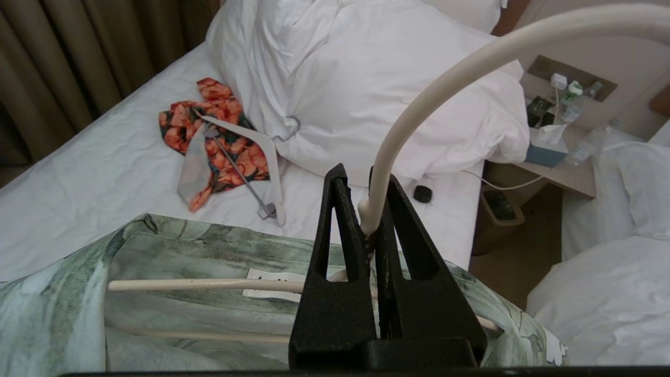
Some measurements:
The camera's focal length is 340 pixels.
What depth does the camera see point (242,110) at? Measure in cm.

107.4 centimetres.

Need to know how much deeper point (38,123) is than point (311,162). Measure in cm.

43.4 centimetres.

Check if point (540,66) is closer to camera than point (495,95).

No.

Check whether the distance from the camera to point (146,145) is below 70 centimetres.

No.

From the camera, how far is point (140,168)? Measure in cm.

95.4 centimetres.

